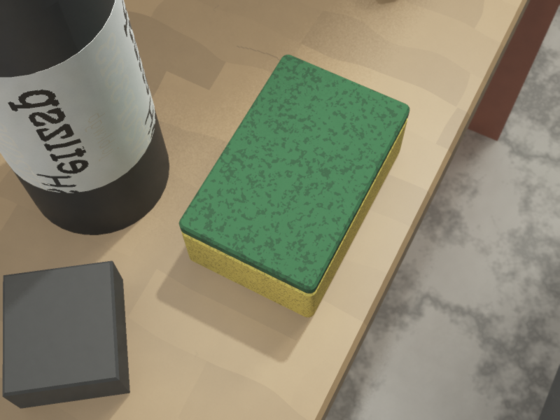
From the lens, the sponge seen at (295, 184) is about 307 millimetres away.
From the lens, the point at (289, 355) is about 315 millimetres away.
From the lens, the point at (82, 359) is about 292 millimetres away.
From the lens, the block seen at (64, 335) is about 296 millimetres away.
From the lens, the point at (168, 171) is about 348 millimetres away.
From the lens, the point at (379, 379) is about 1184 millimetres away.
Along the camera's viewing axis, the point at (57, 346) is 295 millimetres out.
